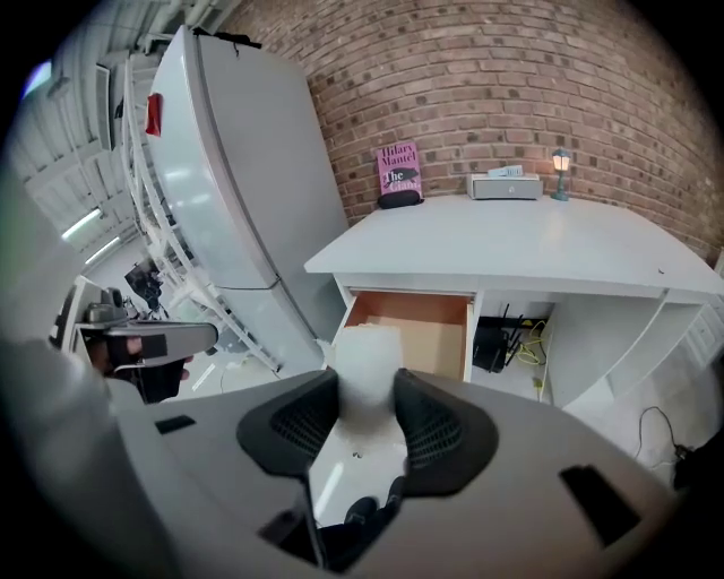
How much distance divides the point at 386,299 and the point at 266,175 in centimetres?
48.8

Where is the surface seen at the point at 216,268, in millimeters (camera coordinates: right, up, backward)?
(-543, 75, -517)

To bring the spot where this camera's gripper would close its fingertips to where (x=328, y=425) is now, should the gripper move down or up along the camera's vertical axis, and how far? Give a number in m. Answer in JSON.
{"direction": "down", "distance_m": 0.036}

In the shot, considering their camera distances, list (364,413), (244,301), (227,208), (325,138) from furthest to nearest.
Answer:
1. (325,138)
2. (244,301)
3. (227,208)
4. (364,413)

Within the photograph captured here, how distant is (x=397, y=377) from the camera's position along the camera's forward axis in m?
0.10

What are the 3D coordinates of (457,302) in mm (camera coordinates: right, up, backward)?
(201, -30, -340)

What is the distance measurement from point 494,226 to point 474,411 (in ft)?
1.26

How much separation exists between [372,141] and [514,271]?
768 millimetres

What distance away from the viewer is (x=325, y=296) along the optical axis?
69.2 cm

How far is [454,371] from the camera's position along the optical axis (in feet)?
1.13

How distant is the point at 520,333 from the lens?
758 millimetres

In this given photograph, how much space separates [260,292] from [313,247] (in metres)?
0.26

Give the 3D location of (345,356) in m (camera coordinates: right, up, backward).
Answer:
(-0.011, -0.043, -0.102)

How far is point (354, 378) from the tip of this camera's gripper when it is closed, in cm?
0.7

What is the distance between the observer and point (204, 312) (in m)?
0.85

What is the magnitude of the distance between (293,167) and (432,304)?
612 mm

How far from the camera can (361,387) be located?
10.0 centimetres

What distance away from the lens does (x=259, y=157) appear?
1.213 ft

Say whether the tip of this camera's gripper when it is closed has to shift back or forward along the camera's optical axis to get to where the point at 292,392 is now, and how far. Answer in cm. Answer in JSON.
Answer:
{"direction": "back", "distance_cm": 3.8}

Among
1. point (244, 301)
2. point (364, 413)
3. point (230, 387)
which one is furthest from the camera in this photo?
point (230, 387)

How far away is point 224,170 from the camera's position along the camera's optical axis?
0.29 metres

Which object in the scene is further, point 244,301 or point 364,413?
point 244,301

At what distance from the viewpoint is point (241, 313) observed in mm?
702

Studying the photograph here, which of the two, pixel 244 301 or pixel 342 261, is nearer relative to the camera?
pixel 342 261

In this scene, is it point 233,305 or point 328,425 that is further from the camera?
point 233,305

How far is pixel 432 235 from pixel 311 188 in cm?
50.8

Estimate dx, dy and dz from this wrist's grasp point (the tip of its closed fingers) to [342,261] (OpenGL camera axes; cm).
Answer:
(-3.4, 10.5, -21.8)
